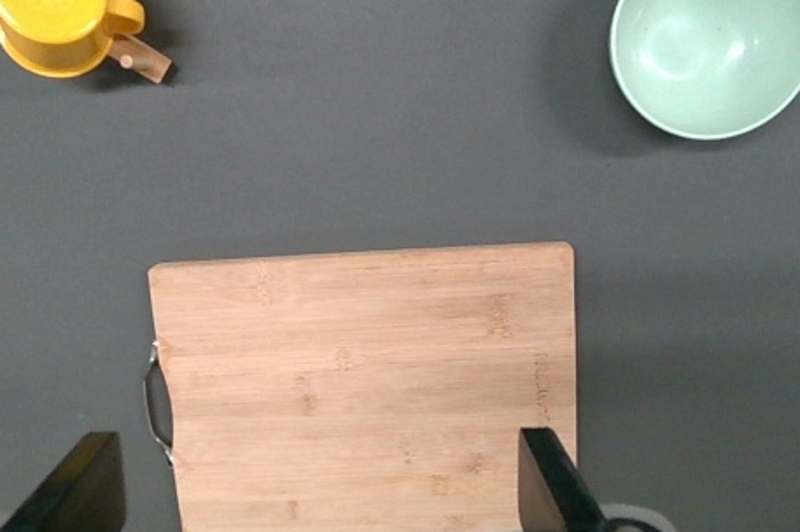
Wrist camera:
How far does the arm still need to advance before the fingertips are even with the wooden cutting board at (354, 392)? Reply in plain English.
Counting only the direction the gripper points, the wooden cutting board at (354, 392) is ahead of the jaw tips by 37.0 cm.
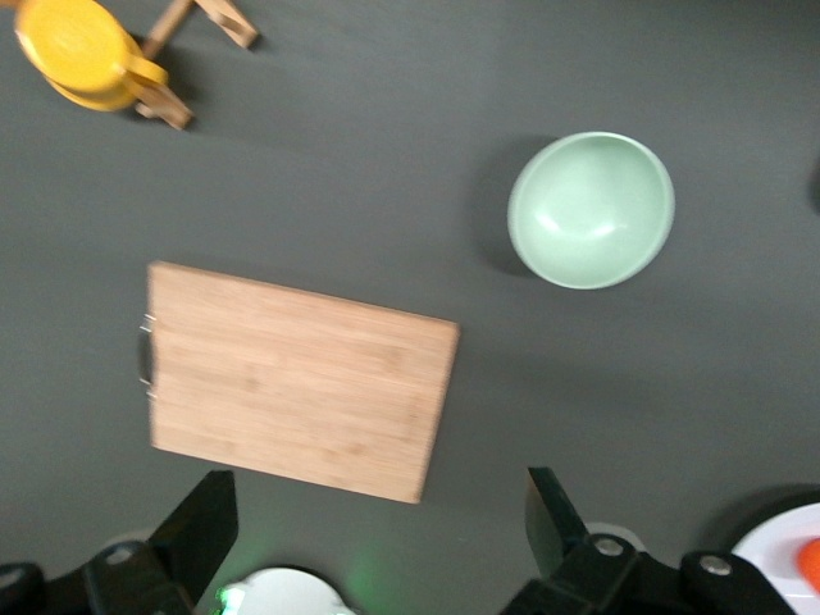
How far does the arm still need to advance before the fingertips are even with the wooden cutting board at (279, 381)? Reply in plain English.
Counting only the direction the gripper points, the wooden cutting board at (279, 381) is ahead of the jaw tips by 39.2 cm.
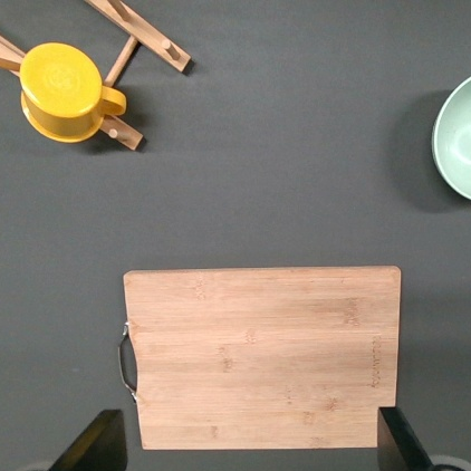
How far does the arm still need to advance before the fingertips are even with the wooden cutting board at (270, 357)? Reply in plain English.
Counting only the direction the gripper points, the wooden cutting board at (270, 357) is ahead of the jaw tips by 36.8 cm.
